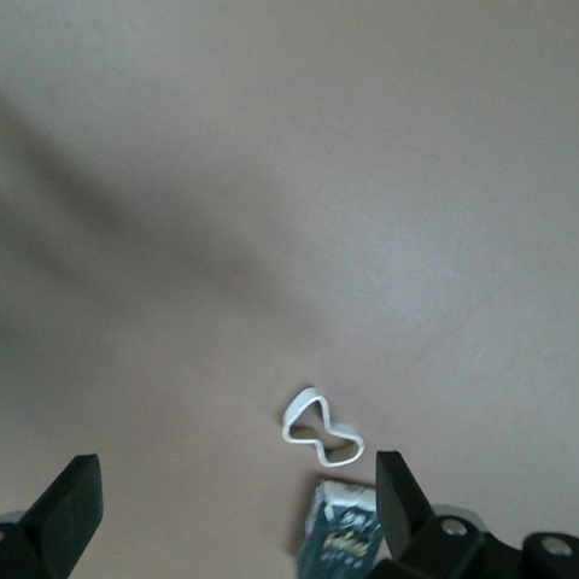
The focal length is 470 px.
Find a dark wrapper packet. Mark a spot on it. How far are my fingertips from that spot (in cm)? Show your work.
Where the fingertips would meet: pixel (238, 461), depth ≈ 16.4 cm
Dark wrapper packet: pixel (345, 536), depth ≈ 32.2 cm
Forward = object depth - fingertip depth = 32.2 - 16.4 = 15.8 cm
Right of the fingertips ≈ 6.3 cm
Down from the fingertips ≈ 11.0 cm
Straight-line distance = √(forward² + right² + down²) = √(15.8² + 6.3² + 11.0²) = 20.3 cm
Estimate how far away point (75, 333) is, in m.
0.33
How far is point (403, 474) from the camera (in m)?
0.13
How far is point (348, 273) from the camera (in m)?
0.32
